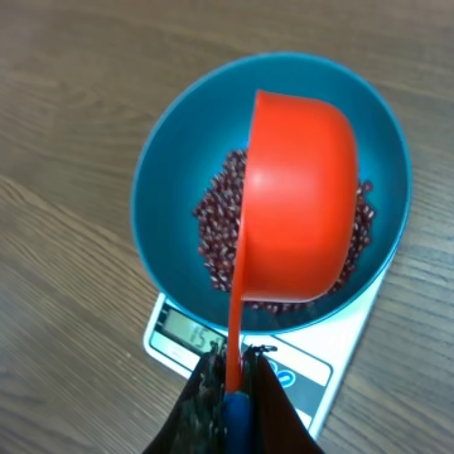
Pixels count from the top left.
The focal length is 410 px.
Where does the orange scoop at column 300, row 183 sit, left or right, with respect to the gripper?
right
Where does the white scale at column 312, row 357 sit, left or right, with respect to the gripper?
right
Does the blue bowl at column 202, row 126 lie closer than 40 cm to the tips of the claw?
yep
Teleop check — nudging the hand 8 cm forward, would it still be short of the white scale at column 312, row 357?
yep
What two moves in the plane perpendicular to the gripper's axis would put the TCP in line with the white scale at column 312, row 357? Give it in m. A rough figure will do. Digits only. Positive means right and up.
(0.05, -0.13)
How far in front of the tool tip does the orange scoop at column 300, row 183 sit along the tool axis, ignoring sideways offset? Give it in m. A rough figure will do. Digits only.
0.01
